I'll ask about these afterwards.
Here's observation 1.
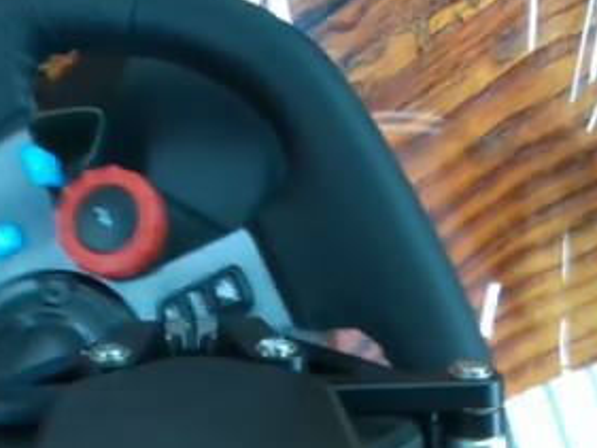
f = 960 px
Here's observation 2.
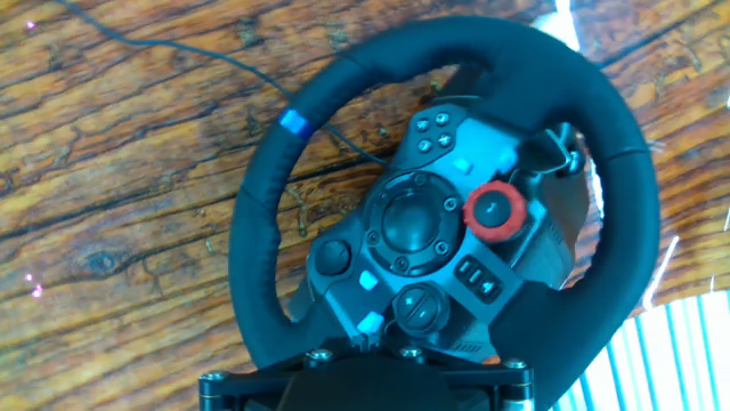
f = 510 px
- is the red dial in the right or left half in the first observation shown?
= left
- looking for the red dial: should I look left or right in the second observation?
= right
